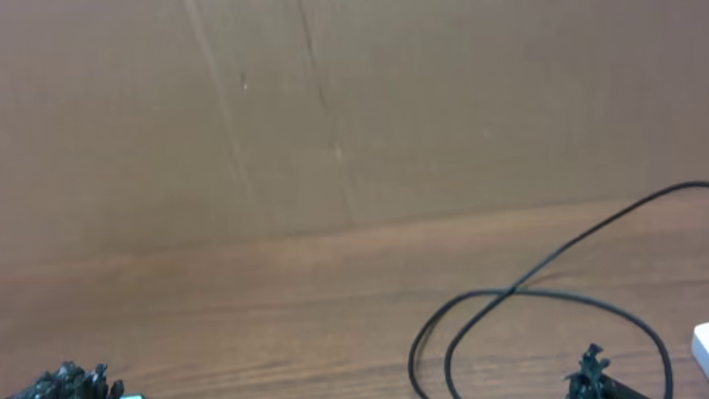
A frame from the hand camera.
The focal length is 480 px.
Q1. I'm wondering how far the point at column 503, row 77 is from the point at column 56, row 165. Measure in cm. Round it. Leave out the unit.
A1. 66

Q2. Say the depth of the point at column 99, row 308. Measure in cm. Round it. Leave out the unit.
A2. 64

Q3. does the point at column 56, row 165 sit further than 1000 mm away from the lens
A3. no

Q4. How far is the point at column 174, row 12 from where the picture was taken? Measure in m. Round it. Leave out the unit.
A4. 0.59

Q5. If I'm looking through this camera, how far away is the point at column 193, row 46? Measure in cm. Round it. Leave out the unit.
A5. 61

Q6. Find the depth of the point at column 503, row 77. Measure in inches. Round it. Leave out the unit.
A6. 22

